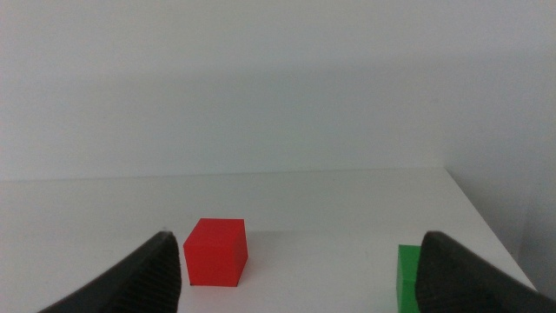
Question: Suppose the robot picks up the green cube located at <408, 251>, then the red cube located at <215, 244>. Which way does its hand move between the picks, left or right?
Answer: Left.

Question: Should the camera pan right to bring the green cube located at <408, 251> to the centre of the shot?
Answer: Yes.

